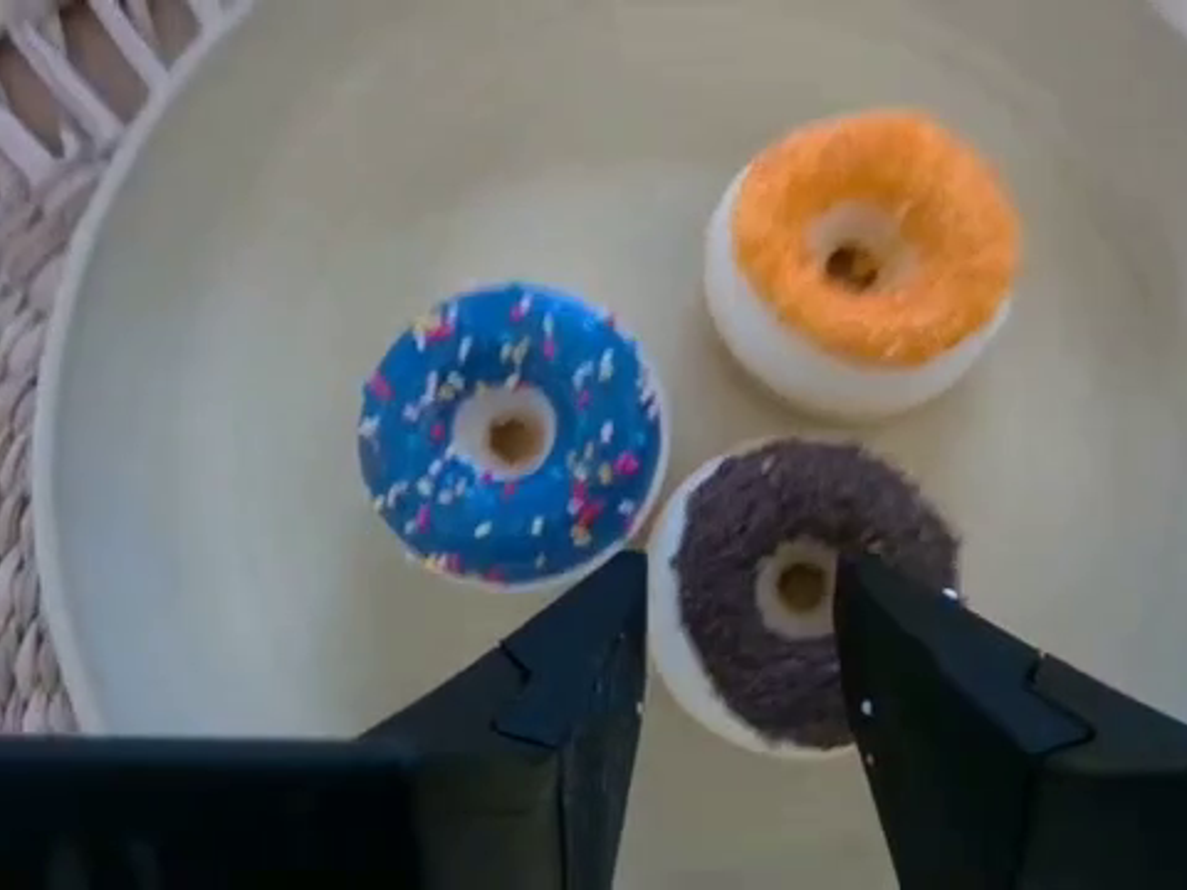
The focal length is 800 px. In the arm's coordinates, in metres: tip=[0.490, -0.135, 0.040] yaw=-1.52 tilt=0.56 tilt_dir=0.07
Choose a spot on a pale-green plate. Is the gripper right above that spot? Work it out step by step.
Pale-green plate: pixel (196, 621)
Where the gripper would land: (740, 597)
Offset right in the picture ≈ -0.084 m
Offset up in the picture ≈ -0.004 m
Picture right, in the arm's axes = (cos(yaw), sin(yaw)) = (cos(-1.52), sin(-1.52)) = (0.051, -0.999)
Picture up, in the arm's axes = (-sin(yaw), cos(yaw)) = (0.999, 0.051)
Move = offset right * picture right + offset up * picture up = -0.084 * (0.051, -0.999) + (-0.004) * (0.999, 0.051) = (-0.008, 0.084) m
New position = tip + move = (0.490, -0.135) + (-0.008, 0.084) = (0.482, -0.051) m
Length of the move = sqrt((-0.008)^2 + 0.084^2) = 0.084 m
Lined up (within 0.02 m)? 0.084 >= 0.02, so no
